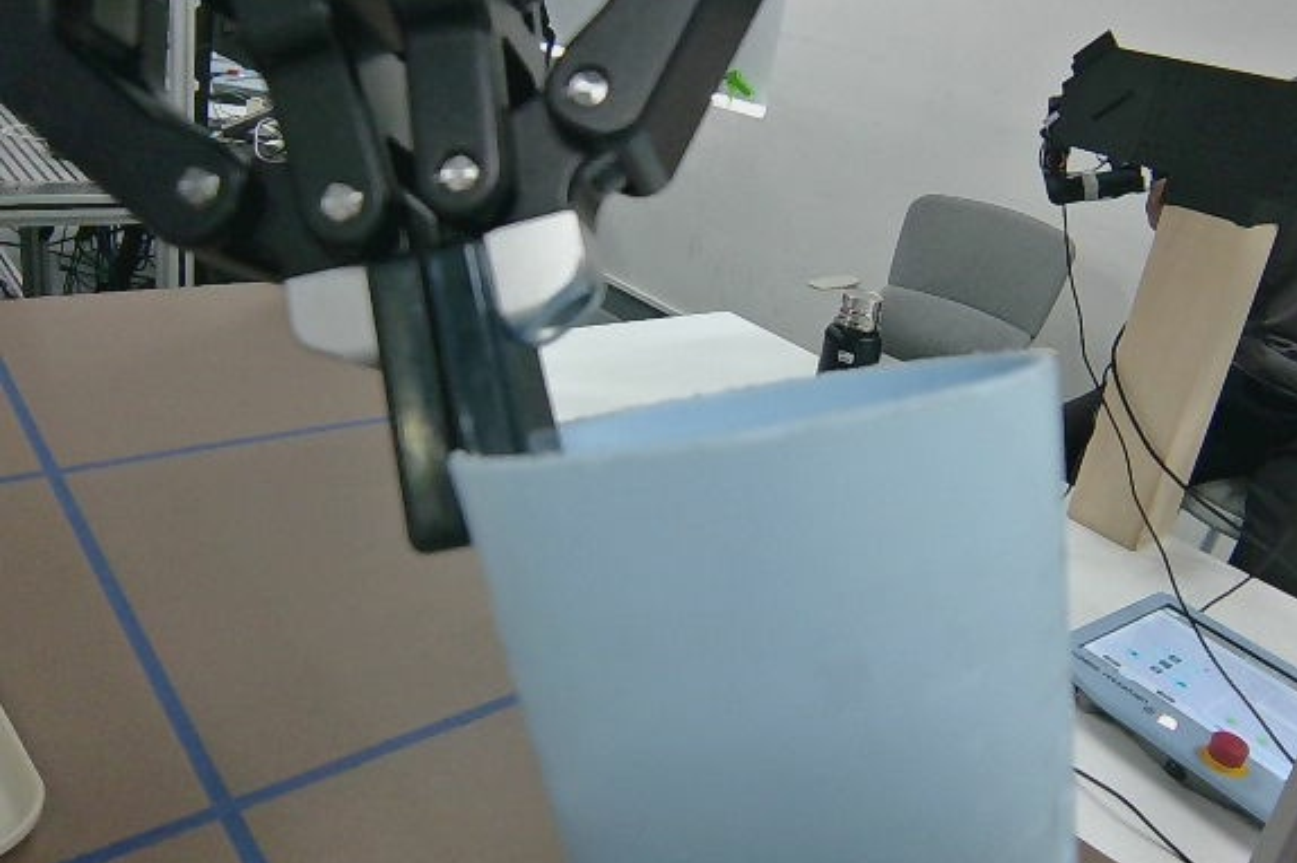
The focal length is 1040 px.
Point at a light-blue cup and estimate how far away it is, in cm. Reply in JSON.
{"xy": [780, 599], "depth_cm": 12.5}
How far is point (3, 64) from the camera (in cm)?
18.4
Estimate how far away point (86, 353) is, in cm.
101.4
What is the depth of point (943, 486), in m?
0.131
